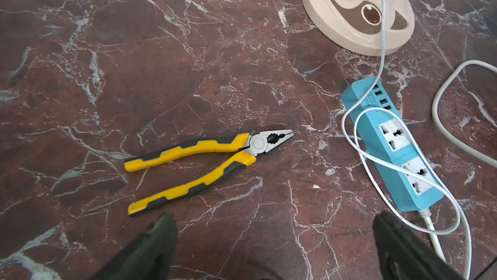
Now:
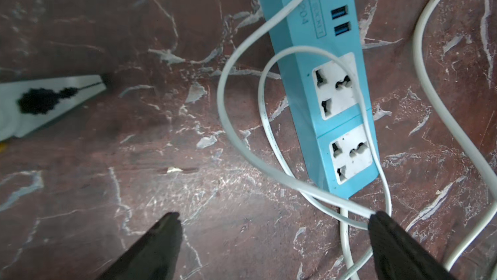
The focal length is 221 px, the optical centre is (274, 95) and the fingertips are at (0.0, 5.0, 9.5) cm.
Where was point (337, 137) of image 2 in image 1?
[405, 162]
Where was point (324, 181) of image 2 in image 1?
[406, 193]
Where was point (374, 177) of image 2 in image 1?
[441, 196]
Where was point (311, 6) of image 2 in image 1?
[370, 99]
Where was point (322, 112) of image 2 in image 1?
[390, 147]
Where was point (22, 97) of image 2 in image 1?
[268, 136]
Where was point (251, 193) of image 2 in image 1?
[361, 212]
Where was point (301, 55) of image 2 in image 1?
[371, 113]
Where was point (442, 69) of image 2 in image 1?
[467, 138]
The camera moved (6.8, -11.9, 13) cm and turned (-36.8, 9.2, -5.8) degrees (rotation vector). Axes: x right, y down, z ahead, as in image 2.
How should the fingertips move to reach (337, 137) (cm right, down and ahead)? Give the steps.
In image 1: (405, 162)
Lens distortion: small
With the camera's turn undone = (405, 162) rotated by (36.8, -9.2, 5.8) degrees = (361, 26)
Disparity in y = 26 - 137 = -111 px
Pixels from centre = 26 - 95 = -69 px
Depth = (focal length * move down - pixels from centre * move ahead) / disparity = (221 * (-11.9) - (-69) * 13) / (-111) = (-2629.9 - (-897)) / (-111) = -1732.9 / (-111) = 15.6 cm
Right of the camera ~ 4.5 cm
Down from the camera ~ 2.8 cm
Offset = (right, down, depth) - fingertips = (4.5, 2.8, 15.6) - (0.0, 5.0, 9.5) = (4.5, -2.2, 6.1) cm
Between the fingers? no
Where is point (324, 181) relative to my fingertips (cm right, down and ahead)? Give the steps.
In image 1: (406, 193)
Lens distortion: small
With the camera's turn undone = (406, 193) rotated by (36.8, -9.2, 5.8) degrees = (352, 52)
Disparity in y = 52 - 181 = -129 px
Pixels from centre = 52 - 95 = -43 px
Depth = (focal length * move down - pixels from centre * move ahead) / disparity = (221 * (-11.9) - (-43) * 13) / (-129) = (-2629.9 - (-559)) / (-129) = -2070.9 / (-129) = 16.1 cm
Right of the camera ~ 3.6 cm
Down from the camera ~ 5.8 cm
Offset = (right, down, depth) - fingertips = (3.6, 5.8, 16.1) - (0.0, 5.0, 9.5) = (3.6, 0.8, 6.6) cm
Between the fingers? no
